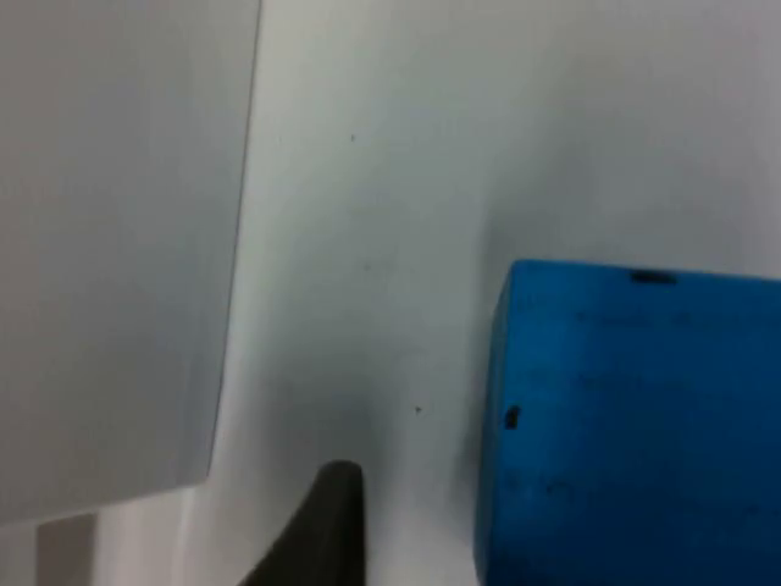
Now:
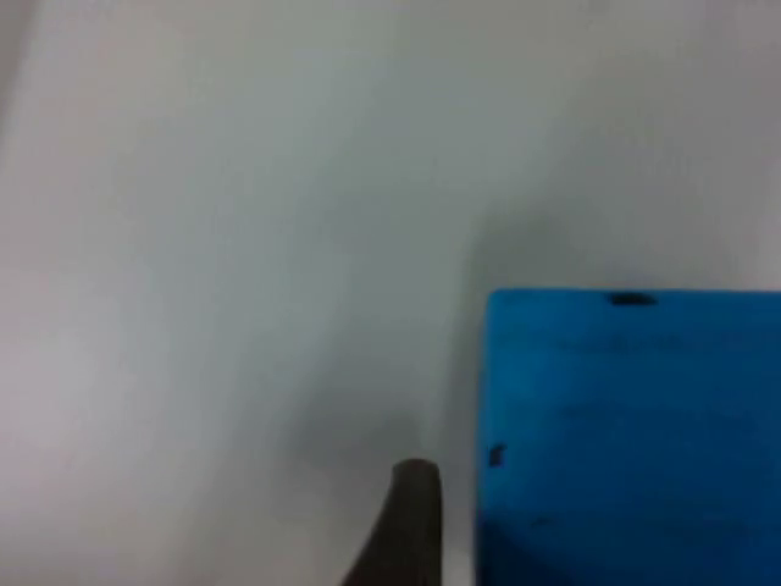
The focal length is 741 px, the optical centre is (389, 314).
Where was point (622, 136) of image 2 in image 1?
out of view
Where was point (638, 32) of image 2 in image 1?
out of view
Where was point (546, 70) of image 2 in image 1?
out of view
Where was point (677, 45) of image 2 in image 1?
out of view
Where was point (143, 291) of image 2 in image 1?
out of view
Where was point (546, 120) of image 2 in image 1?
out of view
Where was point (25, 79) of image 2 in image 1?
out of view
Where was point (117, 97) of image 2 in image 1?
out of view
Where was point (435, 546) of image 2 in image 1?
on the gripper
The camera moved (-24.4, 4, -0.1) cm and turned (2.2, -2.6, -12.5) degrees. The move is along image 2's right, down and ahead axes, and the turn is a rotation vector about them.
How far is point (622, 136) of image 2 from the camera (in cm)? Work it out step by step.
Same point in image 1: out of view, so can't triangulate
Depth ≈ 17.9 cm
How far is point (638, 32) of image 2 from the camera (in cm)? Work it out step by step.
Same point in image 1: out of view, so can't triangulate
Depth ≈ 18.2 cm
